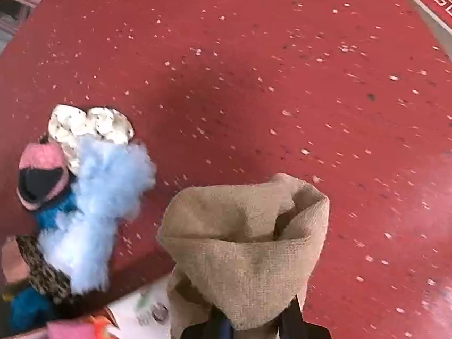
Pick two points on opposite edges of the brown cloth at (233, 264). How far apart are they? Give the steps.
Actual span ≈ 5.1 cm
Endpoints: (158, 239), (305, 289)
Span in the image = √((305 − 158)² + (289 − 239)²) = 155 px
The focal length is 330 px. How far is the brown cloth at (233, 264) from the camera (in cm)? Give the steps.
Depth = focal length × actual span ÷ span in the image = 330 × 5.1 ÷ 155 = 10.9 cm
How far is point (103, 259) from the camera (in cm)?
26.0
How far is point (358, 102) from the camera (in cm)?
21.2
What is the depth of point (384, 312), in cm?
20.7
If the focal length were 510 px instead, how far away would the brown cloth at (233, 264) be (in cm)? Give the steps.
Depth = focal length × actual span ÷ span in the image = 510 × 5.1 ÷ 155 = 16.8 cm
